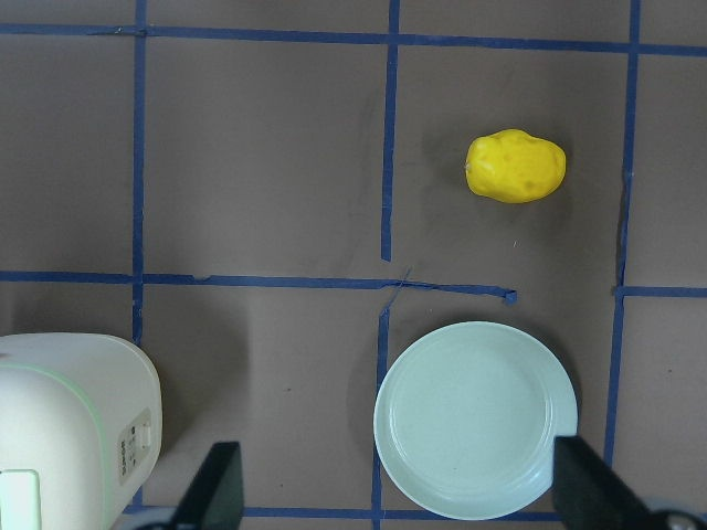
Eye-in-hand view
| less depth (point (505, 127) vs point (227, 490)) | Point (227, 490) |
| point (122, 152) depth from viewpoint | 0.49 metres |
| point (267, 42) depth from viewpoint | 0.49 metres |
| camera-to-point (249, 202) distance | 0.50 metres |
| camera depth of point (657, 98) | 0.50 metres |
